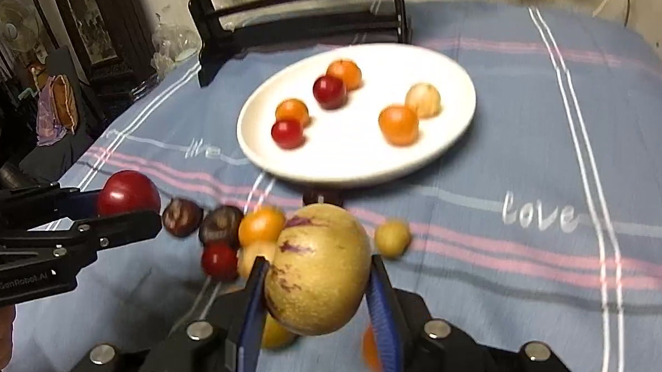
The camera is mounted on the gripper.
If you ran a tape measure from the lens to each object, which of the red tomato at pixel 125,191 or the pale speckled fruit at pixel 316,279 would give the larger reading?
=> The red tomato
If the wrist camera rolled 180 degrees about its lens axis, on which side of the pale speckled fruit at pixel 316,279 would the red tomato at pixel 125,191 appear, right or left?
=> Right
In this photo, which edge of the red tomato at pixel 125,191 faces toward the pale speckled fruit at pixel 316,279: left or right?
=> Right
Cutting a taut straight cable from the camera to each object, which object, the pale speckled fruit at pixel 316,279 or the red tomato at pixel 125,191, gets the longer cable?
=> The red tomato
